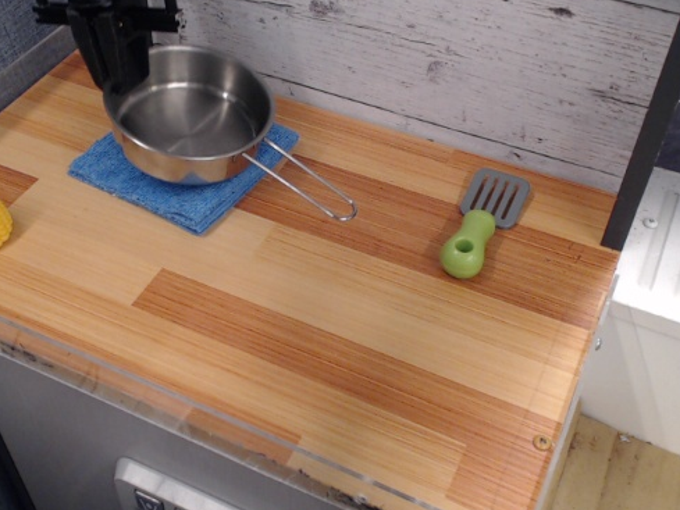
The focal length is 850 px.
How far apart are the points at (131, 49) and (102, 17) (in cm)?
2.3
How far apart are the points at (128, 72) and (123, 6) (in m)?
0.038
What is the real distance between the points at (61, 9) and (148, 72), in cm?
6.0
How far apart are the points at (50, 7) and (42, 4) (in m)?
0.006
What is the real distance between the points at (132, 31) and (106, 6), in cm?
2.5
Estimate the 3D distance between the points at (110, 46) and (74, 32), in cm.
2.5
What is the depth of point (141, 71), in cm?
49.8
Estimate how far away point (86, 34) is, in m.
0.477
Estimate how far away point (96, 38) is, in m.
0.485
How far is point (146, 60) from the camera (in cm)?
49.9
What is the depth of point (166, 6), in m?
0.455
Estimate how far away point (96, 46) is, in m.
0.486
